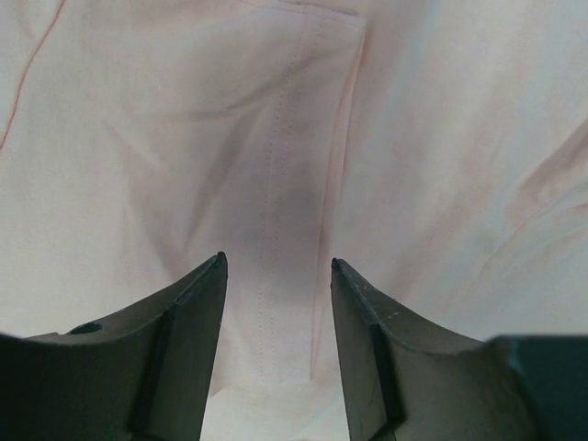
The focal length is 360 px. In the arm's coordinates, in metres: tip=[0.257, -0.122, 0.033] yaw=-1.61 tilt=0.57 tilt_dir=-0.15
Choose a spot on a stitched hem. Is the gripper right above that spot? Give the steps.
Stitched hem: at (276, 202)
Going straight down, the gripper lands at: (277, 243)
Error right in the image ~ 0.000 m
Error up in the image ~ 0.020 m
Image right, in the arm's axes = (cos(yaw), sin(yaw)) = (cos(-1.61), sin(-1.61)) = (-0.039, -0.999)
Image up, in the arm's axes = (-sin(yaw), cos(yaw)) = (0.999, -0.039)
Move = error right * image right + error up * image up = 0.000 * (-0.039, -0.999) + 0.020 * (0.999, -0.039) = (0.020, -0.001) m
Goal = tip + move = (0.257, -0.122) + (0.020, -0.001) = (0.277, -0.123) m
Distance to move = sqrt(0.020**2 + (-0.001)**2) = 0.02002 m
Lined up (within 0.02 m)? 0.02002 >= 0.02, so no
